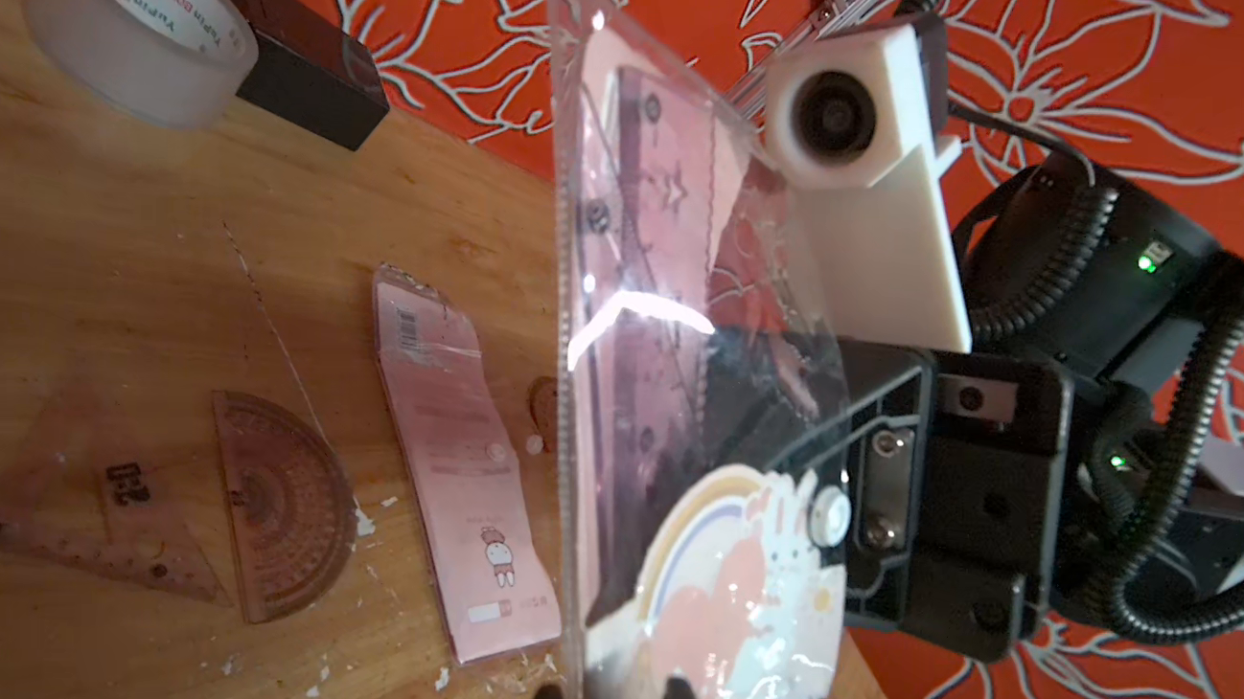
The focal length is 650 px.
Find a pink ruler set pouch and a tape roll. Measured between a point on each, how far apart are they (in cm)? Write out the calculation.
Pink ruler set pouch: at (497, 598), depth ≈ 34.1 cm
Tape roll: at (133, 24), depth ≈ 31.8 cm
Gap in the image plane ≈ 32.6 cm
Depth gap = 34.1 − 31.8 = 2.3 cm
Straight-line distance = √(gap in the image plane² + depth gap²) = √(32.6² + 2.3²) = 32.7 cm
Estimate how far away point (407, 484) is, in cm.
34.7
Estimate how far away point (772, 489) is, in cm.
12.7
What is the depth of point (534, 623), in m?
0.353
